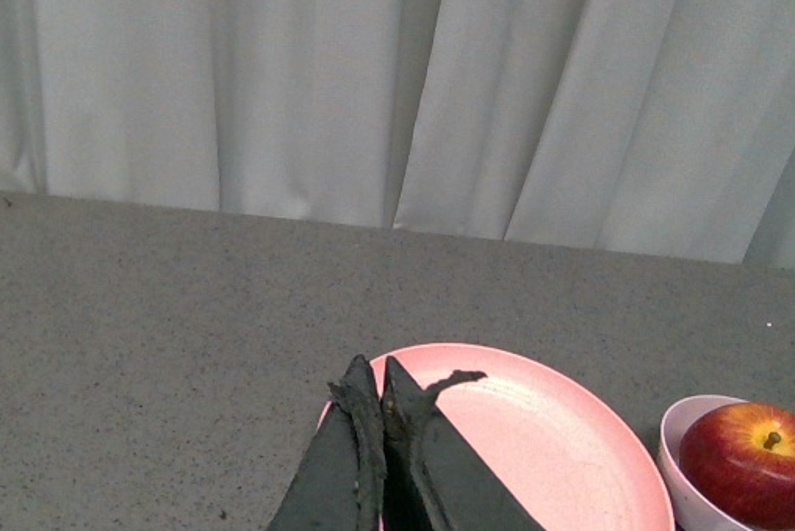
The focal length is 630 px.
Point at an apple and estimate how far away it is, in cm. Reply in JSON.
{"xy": [744, 453], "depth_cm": 38.1}
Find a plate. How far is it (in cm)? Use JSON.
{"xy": [564, 453], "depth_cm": 44.4}
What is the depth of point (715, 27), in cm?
56.6
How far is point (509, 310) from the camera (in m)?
0.598
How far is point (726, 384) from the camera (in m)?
0.531
